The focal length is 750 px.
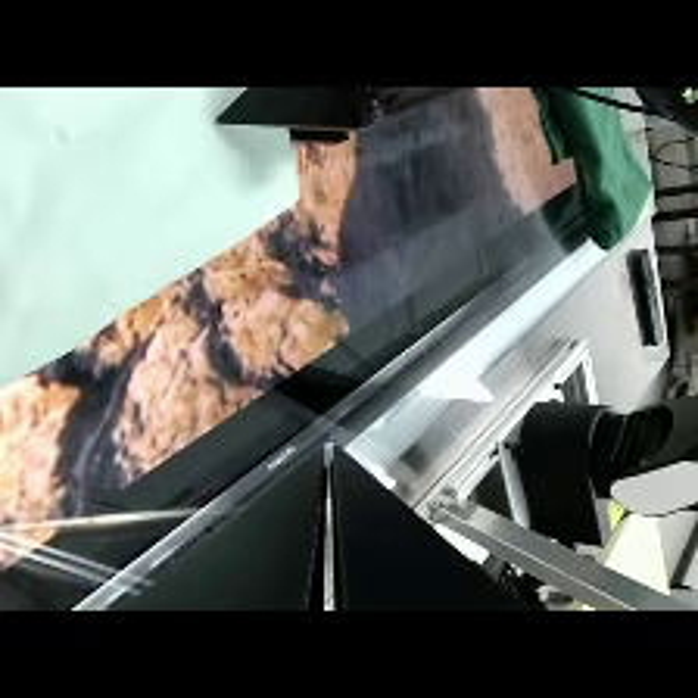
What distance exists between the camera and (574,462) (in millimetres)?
708

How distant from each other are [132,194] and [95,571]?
22.0cm

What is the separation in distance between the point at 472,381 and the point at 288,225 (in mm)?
255

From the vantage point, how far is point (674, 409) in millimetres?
702

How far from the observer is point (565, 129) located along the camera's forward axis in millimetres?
834

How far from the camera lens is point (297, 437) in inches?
22.18

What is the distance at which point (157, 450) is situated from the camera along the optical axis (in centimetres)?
48.0

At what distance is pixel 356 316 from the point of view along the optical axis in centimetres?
62.9

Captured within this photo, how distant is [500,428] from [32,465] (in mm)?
461

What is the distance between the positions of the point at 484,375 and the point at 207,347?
33.3 cm

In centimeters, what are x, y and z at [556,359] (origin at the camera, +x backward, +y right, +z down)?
(-85.9, 26.6, -0.2)

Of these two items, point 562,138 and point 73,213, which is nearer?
point 73,213

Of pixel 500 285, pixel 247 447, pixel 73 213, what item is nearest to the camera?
pixel 73 213

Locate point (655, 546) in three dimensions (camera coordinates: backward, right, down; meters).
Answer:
(-1.015, 0.449, 0.252)

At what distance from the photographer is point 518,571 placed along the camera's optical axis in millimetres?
743

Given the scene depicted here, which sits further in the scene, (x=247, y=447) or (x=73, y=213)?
(x=247, y=447)

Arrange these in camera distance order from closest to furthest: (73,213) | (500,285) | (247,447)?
(73,213) → (247,447) → (500,285)

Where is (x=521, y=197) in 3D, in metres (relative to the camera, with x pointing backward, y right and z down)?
(-0.831, 0.219, -0.182)

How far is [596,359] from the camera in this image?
38.63 inches

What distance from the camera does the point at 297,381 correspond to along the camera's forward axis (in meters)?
0.575

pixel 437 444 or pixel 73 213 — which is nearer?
pixel 73 213

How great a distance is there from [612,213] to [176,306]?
1.992 feet

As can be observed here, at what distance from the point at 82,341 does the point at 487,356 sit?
0.423 metres
